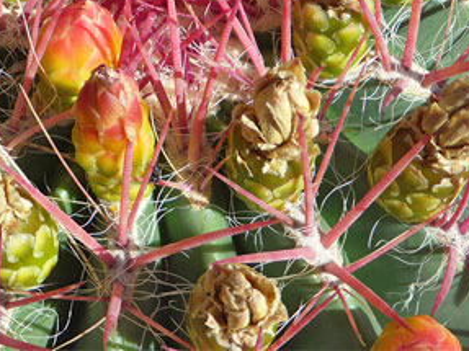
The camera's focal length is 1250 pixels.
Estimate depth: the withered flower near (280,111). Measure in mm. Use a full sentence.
The distance between the lens and the withered flower near (280,111) is 300 mm.
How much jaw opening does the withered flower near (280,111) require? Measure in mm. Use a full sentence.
The withered flower near (280,111) is roughly 23 mm across.
